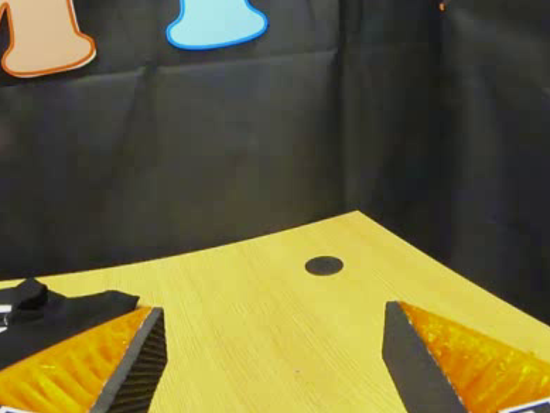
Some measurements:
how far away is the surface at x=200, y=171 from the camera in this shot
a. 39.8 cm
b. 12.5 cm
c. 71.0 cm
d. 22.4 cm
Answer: c
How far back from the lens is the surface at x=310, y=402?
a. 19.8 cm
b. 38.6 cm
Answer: b
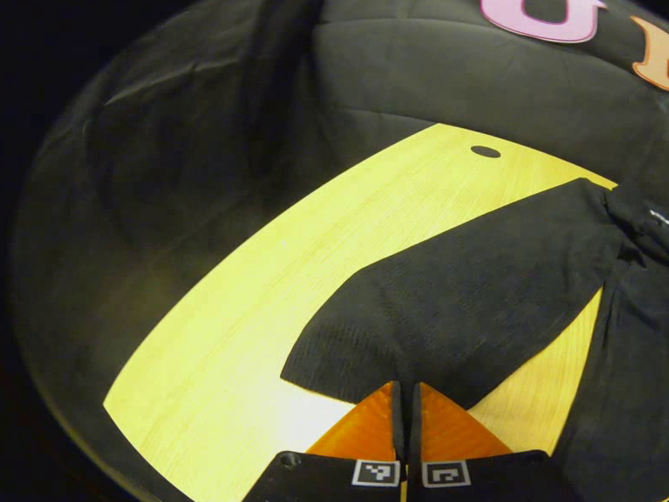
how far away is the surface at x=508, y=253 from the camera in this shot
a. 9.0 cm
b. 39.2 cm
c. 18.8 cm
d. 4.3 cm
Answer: c
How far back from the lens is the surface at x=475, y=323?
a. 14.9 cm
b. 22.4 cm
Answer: a
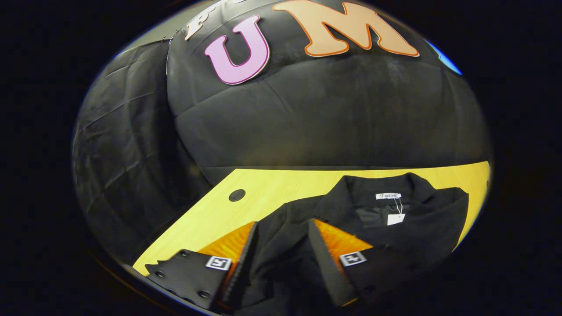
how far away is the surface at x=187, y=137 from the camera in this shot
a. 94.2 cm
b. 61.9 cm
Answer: b
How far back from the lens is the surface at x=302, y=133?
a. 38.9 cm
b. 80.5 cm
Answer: a
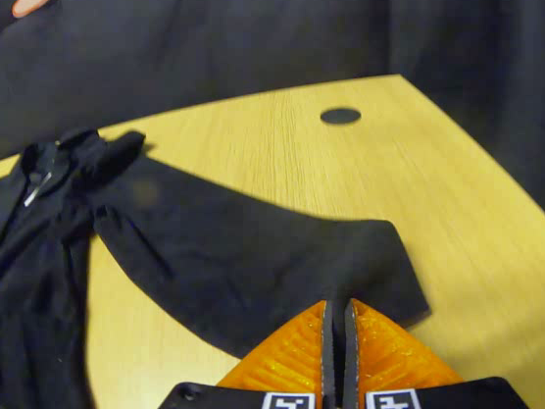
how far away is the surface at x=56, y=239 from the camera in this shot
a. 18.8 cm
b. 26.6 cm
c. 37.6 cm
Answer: b
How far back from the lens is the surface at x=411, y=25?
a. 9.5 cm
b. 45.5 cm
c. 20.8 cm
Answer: b
